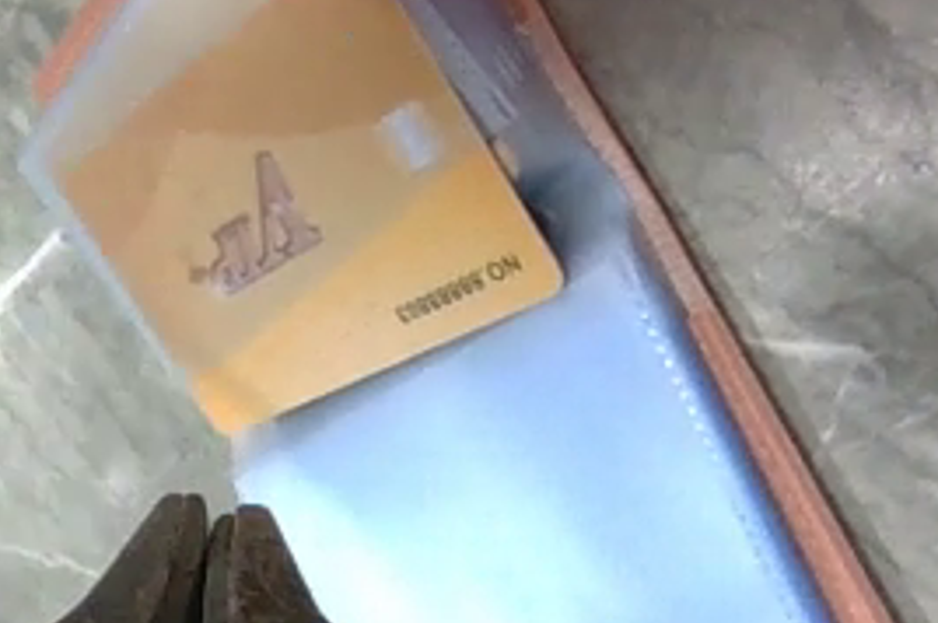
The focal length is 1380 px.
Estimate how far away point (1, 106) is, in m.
0.292
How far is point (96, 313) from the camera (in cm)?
28.6
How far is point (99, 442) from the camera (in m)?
0.300
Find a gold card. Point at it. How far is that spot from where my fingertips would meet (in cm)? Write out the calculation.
Where the fingertips would meet: pixel (239, 513), depth ≈ 14.9 cm
Gold card: pixel (306, 218), depth ≈ 20.4 cm
Ahead = object depth − fingertip depth = 20.4 − 14.9 = 5.5 cm
Right of the fingertips ≈ 0.9 cm
Down from the fingertips ≈ -3.7 cm
Distance = √(ahead² + right² + down²) = √(5.5² + 0.9² + (-3.7)²) = 6.7 cm
